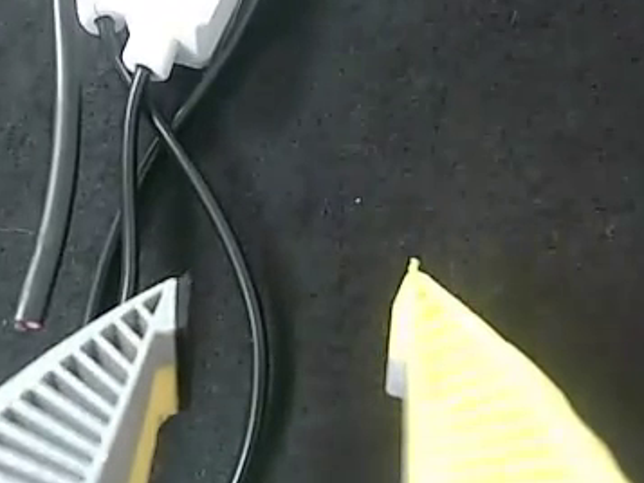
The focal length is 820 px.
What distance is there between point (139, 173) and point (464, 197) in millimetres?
65

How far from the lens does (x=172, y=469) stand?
158 mm

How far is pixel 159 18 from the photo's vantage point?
15.7 cm

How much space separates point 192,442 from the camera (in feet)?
0.521

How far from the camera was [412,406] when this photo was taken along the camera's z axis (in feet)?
0.345

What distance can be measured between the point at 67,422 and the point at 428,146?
9.5 centimetres

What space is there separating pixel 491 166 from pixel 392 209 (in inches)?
0.80

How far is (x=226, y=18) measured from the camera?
0.164 meters

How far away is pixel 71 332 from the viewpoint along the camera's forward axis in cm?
16.6

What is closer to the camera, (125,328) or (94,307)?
(125,328)

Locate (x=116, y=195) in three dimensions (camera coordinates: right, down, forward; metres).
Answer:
(-0.043, -0.010, 0.171)

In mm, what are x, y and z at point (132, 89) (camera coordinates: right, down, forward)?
(-38, -30, 159)

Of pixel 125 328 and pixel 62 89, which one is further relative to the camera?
pixel 62 89

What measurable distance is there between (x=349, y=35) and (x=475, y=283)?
0.187 ft

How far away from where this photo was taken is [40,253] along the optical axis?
0.446 ft

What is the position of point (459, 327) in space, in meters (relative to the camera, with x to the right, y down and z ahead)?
(0.019, 0.012, 0.117)

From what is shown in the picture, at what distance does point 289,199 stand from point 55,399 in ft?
0.263

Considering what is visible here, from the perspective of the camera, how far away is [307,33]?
172mm

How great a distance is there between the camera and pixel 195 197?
0.169 metres

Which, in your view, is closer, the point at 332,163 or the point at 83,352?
the point at 83,352
